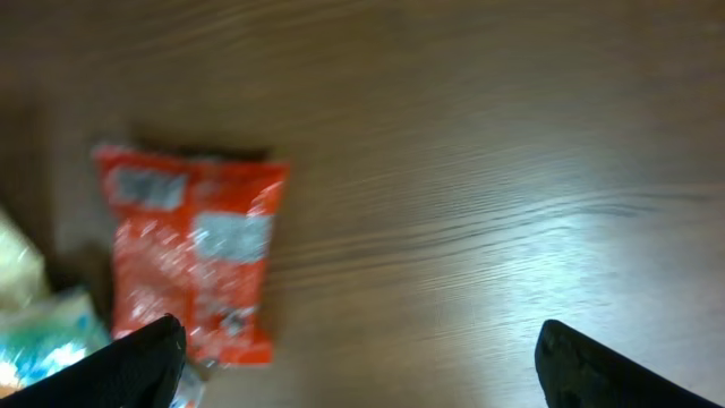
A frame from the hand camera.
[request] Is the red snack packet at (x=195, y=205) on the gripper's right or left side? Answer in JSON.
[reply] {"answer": "left"}
